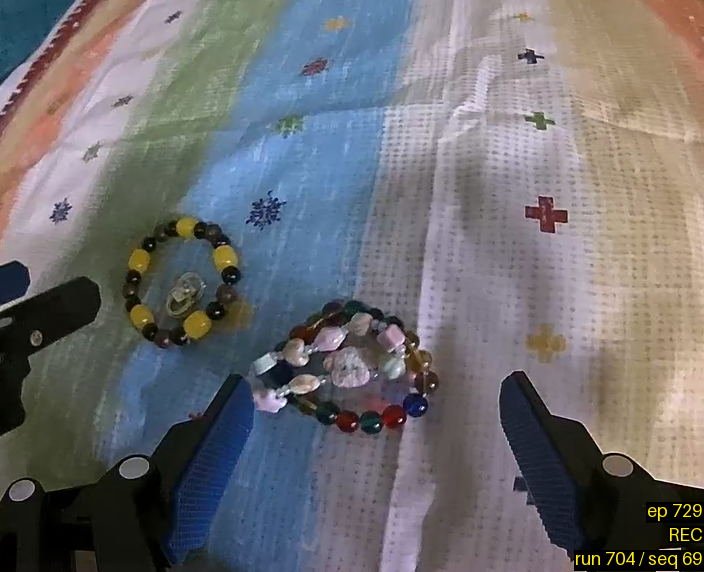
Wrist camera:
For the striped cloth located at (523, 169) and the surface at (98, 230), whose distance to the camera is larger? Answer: Farther: the surface at (98, 230)
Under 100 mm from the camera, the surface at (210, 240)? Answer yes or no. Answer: no
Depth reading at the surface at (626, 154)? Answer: Roughly 176 mm.
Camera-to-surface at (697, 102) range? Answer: Roughly 178 mm from the viewpoint.
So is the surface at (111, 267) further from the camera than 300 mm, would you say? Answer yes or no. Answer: no
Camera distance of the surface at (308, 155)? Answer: Roughly 228 mm.
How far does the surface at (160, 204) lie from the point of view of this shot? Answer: 247 mm or so.
